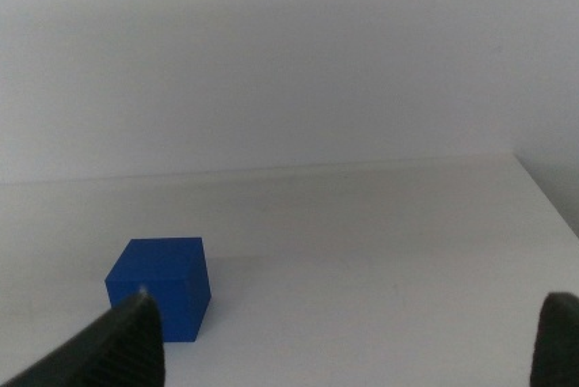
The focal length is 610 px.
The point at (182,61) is 0.118 m above the table.
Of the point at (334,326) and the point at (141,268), the point at (334,326) is lower.
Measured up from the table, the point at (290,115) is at 0.056 m.
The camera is 0.268 m above the table.
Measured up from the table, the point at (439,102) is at 0.064 m.
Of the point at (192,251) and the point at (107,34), the point at (192,251) is lower.
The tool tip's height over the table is 0.190 m.
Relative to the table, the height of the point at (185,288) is 0.043 m.
